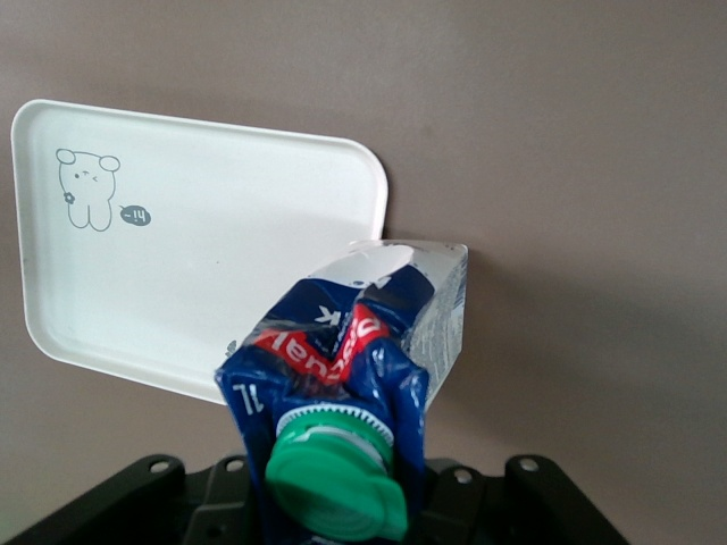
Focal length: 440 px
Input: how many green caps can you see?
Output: just one
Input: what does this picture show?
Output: a black gripper is holding a blue and white carton with a green cap, next to a white tray on a plain brownish surface.
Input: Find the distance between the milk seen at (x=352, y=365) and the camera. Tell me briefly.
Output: The depth is 10.4 centimetres.
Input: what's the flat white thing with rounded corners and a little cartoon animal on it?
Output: it's a white tray.
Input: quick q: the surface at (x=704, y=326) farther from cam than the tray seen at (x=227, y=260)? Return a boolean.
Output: false
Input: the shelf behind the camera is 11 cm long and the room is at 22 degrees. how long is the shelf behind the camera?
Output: the shelf is 11 cm long.
